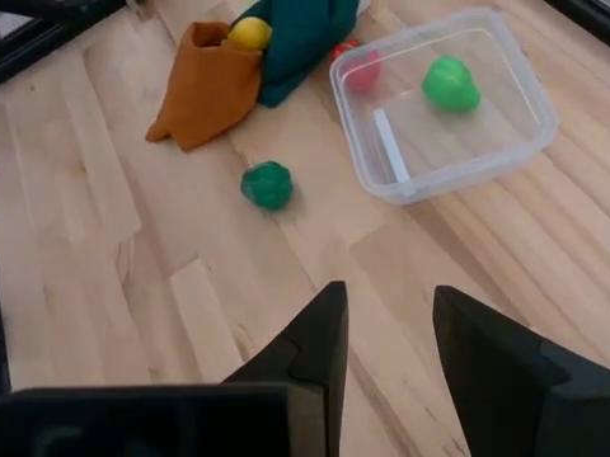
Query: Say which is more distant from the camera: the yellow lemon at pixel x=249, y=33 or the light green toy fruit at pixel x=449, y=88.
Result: yellow lemon
